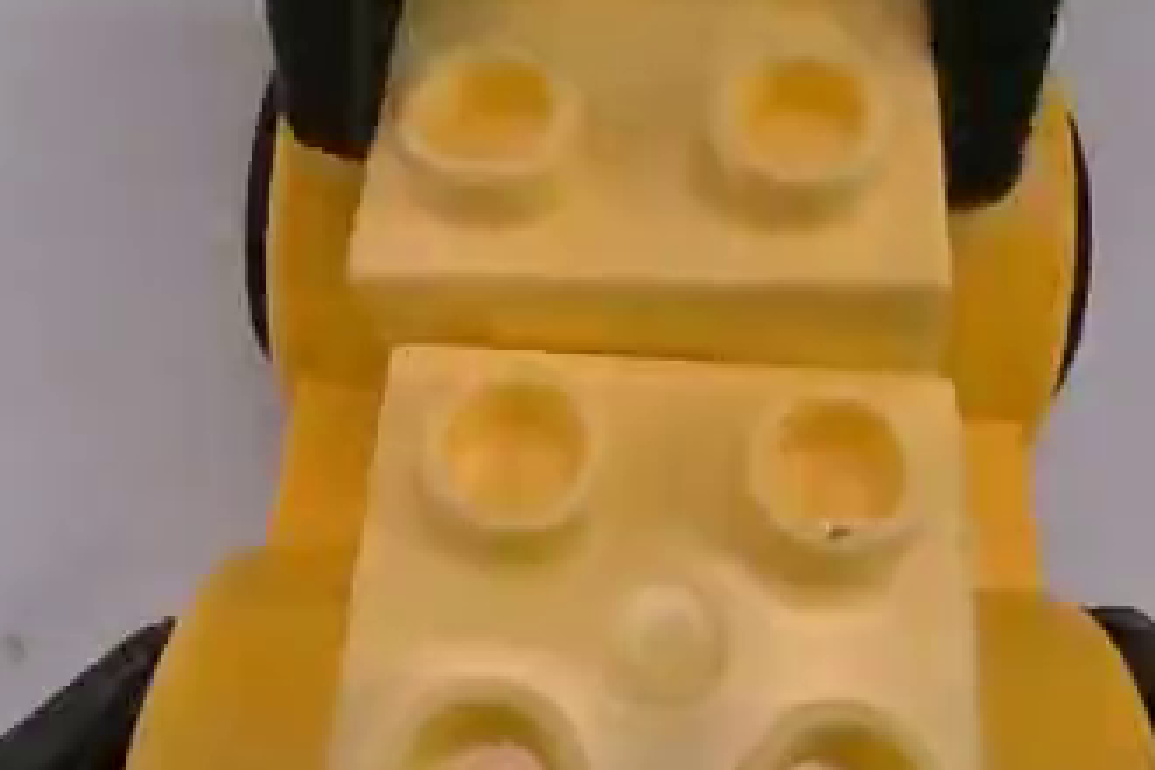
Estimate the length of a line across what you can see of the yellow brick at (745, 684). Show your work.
Real size ≈ 3.1 cm
Edge pixels: (341, 684), (974, 684)
Apparent size = 974 − 341 = 633 px
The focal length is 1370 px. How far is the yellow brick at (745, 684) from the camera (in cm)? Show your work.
Distance from the camera = focal length × real size / apparent size = 1370 × 3.1 / 633 = 6.7 cm
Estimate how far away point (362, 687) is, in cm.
6.5
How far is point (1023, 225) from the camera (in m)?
0.09
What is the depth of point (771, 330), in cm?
7.3
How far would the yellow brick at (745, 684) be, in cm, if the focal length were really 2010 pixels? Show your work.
Distance from the camera = focal length × real size / apparent size = 2010 × 3.1 / 633 = 9.8 cm
